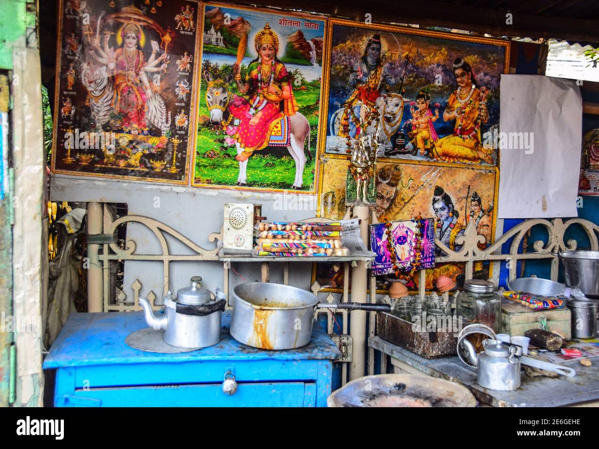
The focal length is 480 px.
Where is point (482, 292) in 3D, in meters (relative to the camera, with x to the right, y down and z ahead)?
(1.30, 0.48, 3.41)

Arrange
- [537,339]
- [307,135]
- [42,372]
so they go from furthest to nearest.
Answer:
1. [307,135]
2. [537,339]
3. [42,372]

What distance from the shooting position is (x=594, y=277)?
13.4 feet

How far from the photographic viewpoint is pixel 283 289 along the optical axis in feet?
10.3

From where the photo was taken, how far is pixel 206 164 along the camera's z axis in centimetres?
377

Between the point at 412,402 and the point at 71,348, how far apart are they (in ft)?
6.10

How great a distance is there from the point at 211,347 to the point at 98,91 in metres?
2.07

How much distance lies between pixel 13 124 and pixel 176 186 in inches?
56.6

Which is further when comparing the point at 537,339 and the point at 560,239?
the point at 560,239

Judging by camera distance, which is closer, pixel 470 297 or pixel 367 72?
pixel 470 297

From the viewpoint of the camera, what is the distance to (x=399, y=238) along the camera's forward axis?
4045 millimetres

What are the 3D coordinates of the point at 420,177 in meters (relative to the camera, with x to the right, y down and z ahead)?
(1.07, -0.42, 4.26)

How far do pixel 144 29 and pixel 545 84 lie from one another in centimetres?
359

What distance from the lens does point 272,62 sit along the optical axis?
12.6ft

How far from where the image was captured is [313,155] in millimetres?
3987

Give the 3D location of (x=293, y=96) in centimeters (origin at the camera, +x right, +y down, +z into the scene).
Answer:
(-5, -105, 392)

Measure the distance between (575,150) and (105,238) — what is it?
4.31m

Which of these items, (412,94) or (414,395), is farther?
(412,94)

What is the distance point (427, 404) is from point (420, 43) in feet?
10.1

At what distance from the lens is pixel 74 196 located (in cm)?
349

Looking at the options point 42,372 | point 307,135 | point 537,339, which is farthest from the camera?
point 307,135

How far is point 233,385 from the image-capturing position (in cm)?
255

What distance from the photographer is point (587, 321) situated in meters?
3.66
